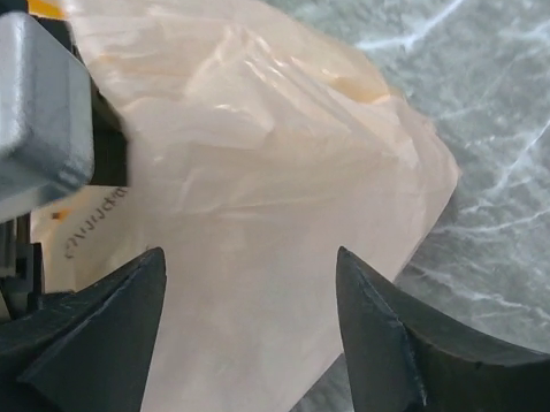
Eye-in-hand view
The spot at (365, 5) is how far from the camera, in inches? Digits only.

14.0

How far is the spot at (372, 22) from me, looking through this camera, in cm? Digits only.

35.1

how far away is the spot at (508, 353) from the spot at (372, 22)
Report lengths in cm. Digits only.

33.1

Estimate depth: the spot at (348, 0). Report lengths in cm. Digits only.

36.0

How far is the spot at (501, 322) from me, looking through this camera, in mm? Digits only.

294

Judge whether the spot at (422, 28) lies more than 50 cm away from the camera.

No.

